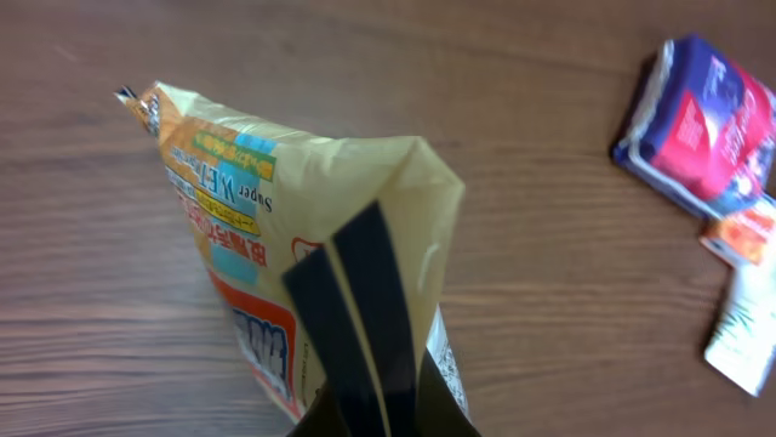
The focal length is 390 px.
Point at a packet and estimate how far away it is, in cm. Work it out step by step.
Position in the image: (696, 145)
Opposite edges: (644, 91), (768, 174)
Size in pixels = sqrt((768 - 644)^2 + (174 - 91)^2) = 149 px
True size: about 13.1 cm
Distance from the camera = focal length * true size / size in pixels = 390 * 13.1 / 149 = 34.3 cm
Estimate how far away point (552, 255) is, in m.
0.344
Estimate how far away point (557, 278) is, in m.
0.342
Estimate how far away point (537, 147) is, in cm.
35.3
